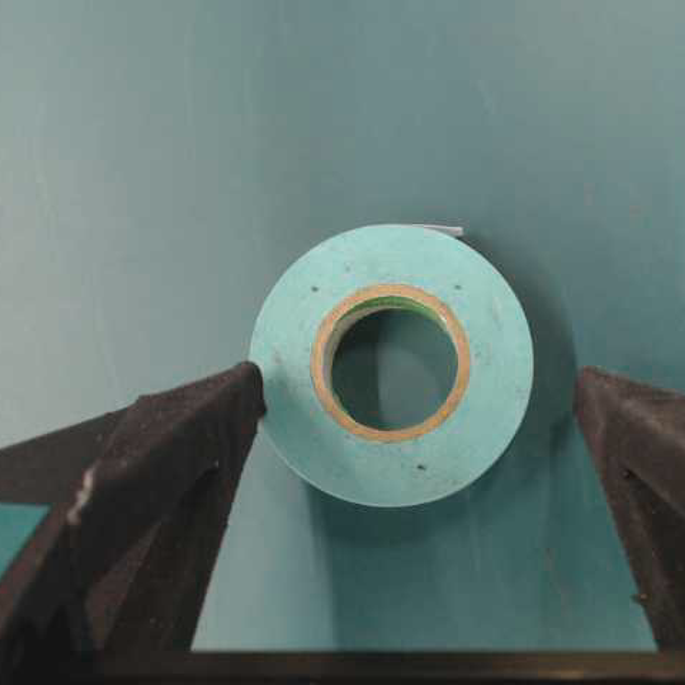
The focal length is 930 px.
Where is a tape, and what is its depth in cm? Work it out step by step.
Position in the image: (370, 270)
Endpoints: (370, 228), (415, 502)
Span in the image = √((415 − 370)² + (502 − 228)²) = 278 px
Actual span ≈ 5.3 cm
Depth = focal length × actual span ÷ span in the image = 930 × 5.3 ÷ 278 = 17.7 cm
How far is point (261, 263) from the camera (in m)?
0.19
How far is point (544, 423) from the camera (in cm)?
17.9
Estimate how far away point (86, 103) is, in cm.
19.9
